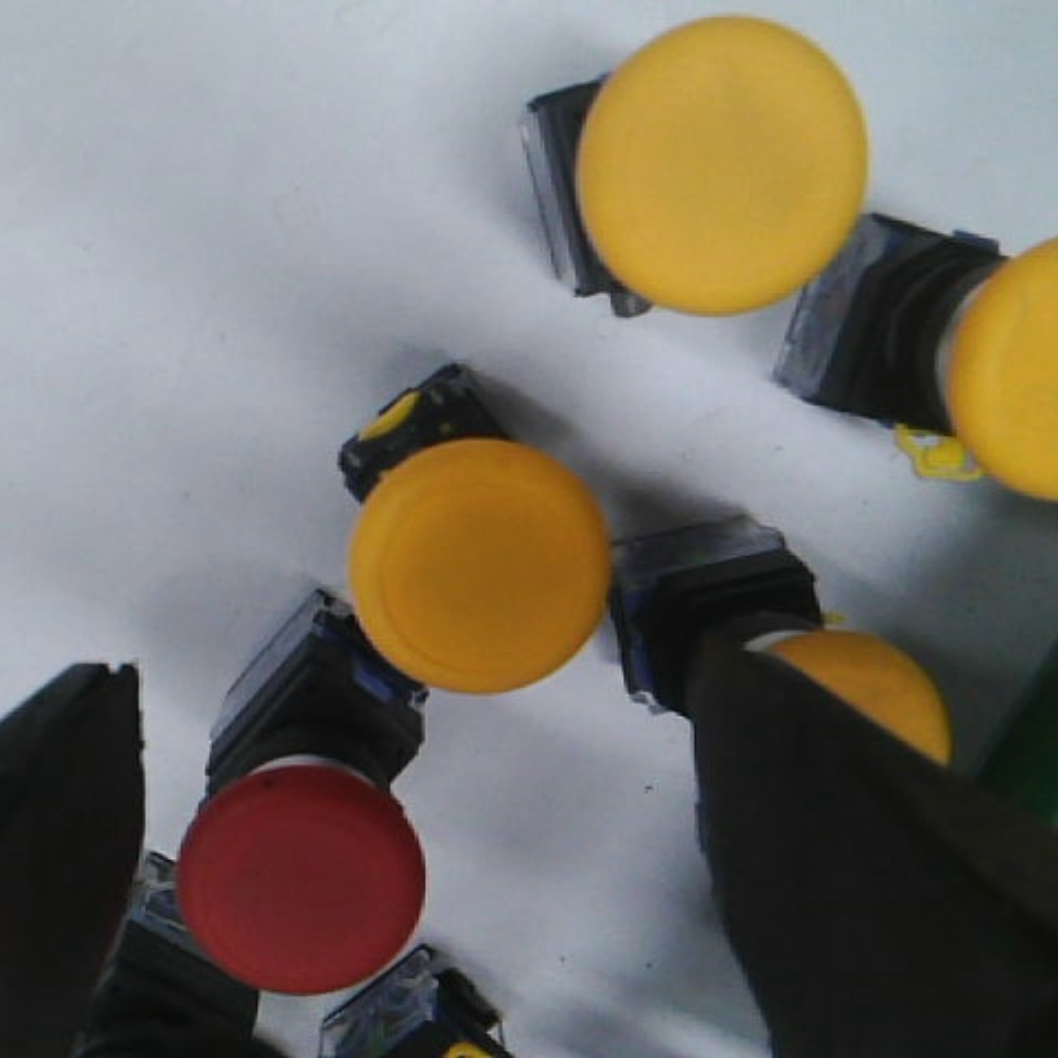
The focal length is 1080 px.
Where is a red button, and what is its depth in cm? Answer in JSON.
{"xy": [298, 871], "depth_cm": 16.6}
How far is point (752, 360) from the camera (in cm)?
22.6
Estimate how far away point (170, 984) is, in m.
0.223
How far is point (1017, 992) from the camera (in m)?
0.067
